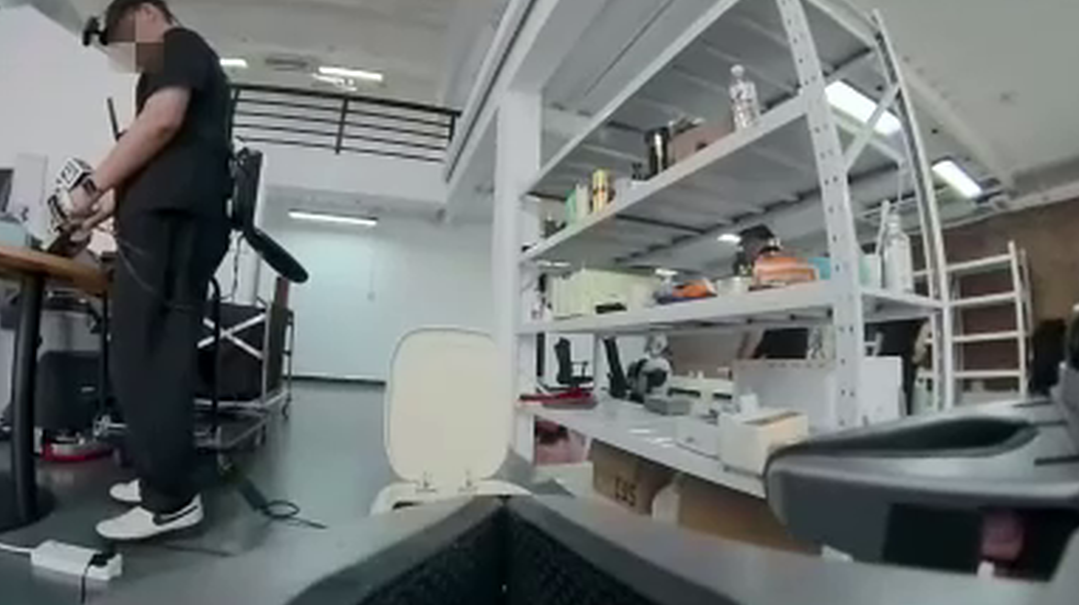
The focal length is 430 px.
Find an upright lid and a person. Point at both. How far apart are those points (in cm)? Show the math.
Upright lid: pixel (444, 408), depth ~ 61.3 cm
Person: pixel (170, 292), depth ~ 105.4 cm
Offset in the image plane ~ 87.2 cm
Depth offset = 105.4 - 61.3 = 44.1 cm
Total distance = sqrt(offset in the image plane**2 + depth offset**2) = sqrt(87.2**2 + 44.1**2) = 97.7 cm
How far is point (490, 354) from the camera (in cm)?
64.9
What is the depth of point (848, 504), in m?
0.102
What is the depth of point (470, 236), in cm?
551.8
